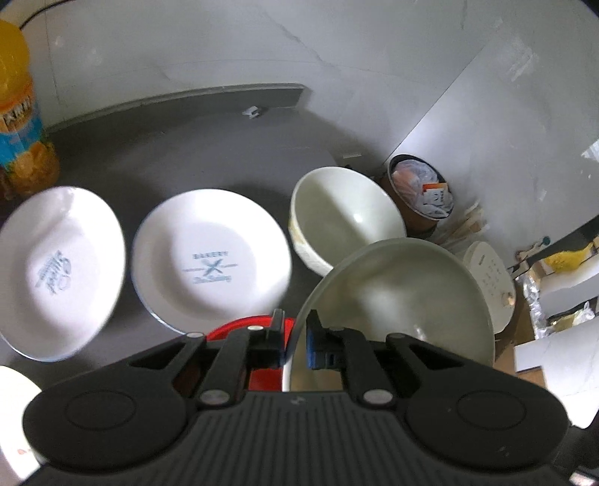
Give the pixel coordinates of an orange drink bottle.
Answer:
(19,123)

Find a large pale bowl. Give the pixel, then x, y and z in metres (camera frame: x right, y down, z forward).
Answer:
(397, 295), at (0.071, 0.032, 0.191)

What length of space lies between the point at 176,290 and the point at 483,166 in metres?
0.84

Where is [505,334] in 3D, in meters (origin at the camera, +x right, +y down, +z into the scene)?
(0.694, 0.281, 0.722)

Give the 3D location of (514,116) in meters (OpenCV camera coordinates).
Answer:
(0.596, -0.368, 0.533)

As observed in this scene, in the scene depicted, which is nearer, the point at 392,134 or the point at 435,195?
the point at 435,195

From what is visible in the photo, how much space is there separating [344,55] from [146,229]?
0.44 meters

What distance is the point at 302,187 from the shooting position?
1.031 ft

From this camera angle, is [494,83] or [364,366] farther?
[494,83]

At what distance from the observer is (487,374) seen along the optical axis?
0.200ft

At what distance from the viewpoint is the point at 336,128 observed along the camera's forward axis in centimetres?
64.5

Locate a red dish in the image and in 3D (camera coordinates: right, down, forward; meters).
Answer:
[266,379], at (-0.030, 0.124, 0.252)

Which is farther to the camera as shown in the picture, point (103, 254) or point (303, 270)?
point (303, 270)

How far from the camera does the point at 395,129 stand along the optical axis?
77.9cm

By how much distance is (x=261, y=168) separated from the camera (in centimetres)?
39.4

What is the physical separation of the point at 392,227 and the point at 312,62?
32.0 cm

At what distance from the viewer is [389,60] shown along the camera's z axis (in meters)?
0.47

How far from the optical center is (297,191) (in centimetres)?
30.2

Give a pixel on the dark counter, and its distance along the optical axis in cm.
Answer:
[195, 150], 36.7 cm

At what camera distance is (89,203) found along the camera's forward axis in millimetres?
252

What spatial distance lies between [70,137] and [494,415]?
473 millimetres
